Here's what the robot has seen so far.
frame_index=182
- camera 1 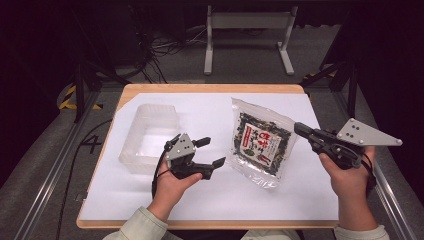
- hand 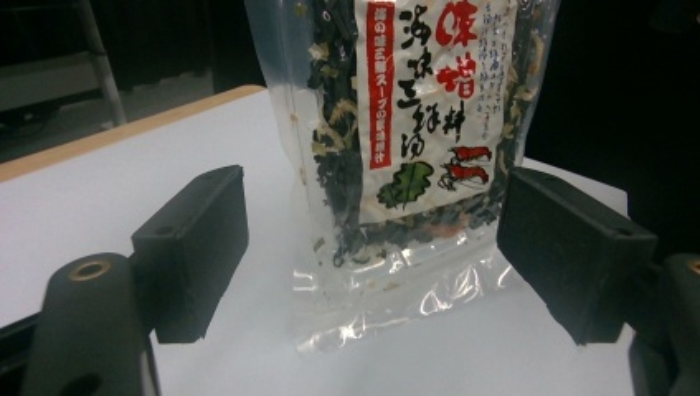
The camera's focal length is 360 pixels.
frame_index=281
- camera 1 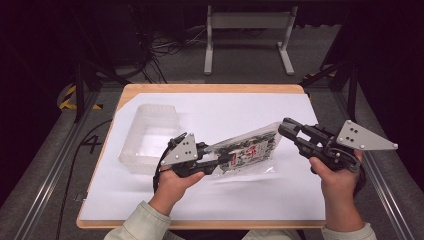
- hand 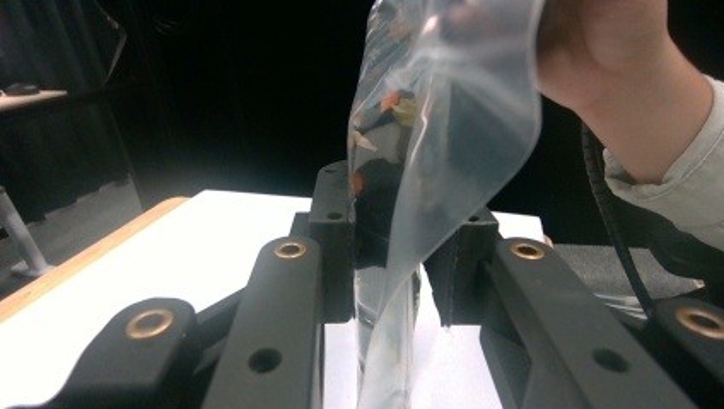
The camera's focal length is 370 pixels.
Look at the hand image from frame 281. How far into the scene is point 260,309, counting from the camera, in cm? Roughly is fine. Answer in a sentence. I'd estimate 6 centimetres.
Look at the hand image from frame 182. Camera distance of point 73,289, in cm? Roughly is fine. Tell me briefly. Around 6 centimetres.
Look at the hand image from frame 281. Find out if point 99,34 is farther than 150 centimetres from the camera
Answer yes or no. yes
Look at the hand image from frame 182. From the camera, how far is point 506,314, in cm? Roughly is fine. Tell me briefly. About 25 centimetres.
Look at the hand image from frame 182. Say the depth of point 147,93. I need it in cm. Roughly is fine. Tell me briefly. 215 centimetres.
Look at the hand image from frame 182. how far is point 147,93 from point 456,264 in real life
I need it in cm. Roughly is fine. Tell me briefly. 239 centimetres
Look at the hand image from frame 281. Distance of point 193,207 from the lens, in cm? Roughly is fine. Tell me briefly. Maybe 56 centimetres.
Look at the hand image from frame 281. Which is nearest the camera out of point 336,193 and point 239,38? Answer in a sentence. The closer one is point 336,193.
